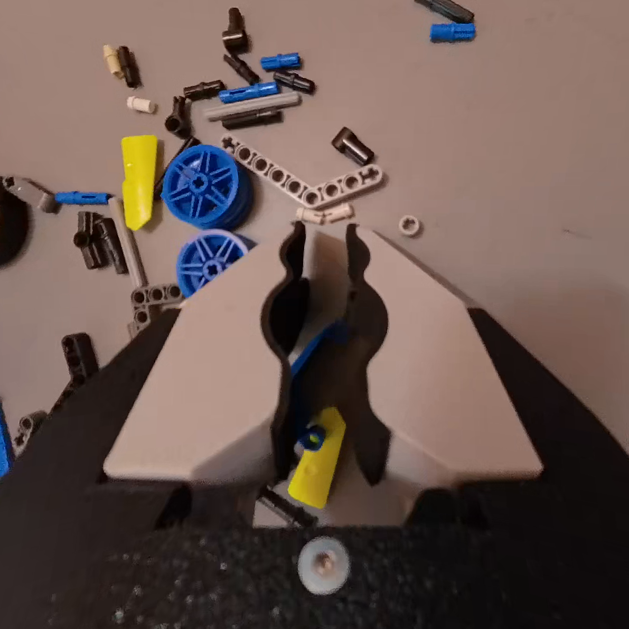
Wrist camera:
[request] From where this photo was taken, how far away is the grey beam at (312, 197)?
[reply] around 16.1 centimetres
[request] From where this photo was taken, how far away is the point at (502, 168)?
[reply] around 14.8 centimetres
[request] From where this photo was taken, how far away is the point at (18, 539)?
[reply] around 6.1 centimetres
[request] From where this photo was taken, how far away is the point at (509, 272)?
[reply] around 15.2 centimetres
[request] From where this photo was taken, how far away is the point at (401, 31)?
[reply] around 15.0 centimetres
